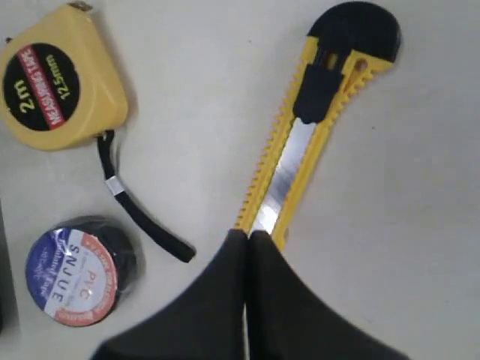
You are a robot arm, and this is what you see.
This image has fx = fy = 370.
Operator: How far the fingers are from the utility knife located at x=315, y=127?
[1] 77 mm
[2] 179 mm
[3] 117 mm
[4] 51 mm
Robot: [1] 77 mm
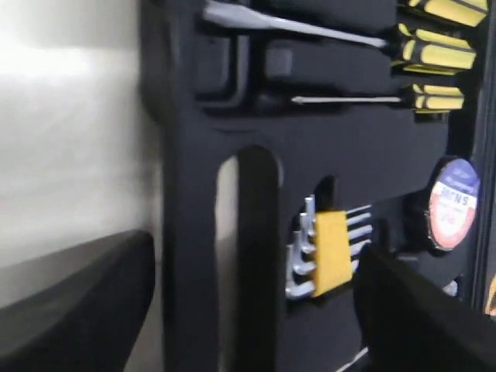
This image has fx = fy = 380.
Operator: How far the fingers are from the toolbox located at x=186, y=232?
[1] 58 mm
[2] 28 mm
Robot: [2] 28 mm
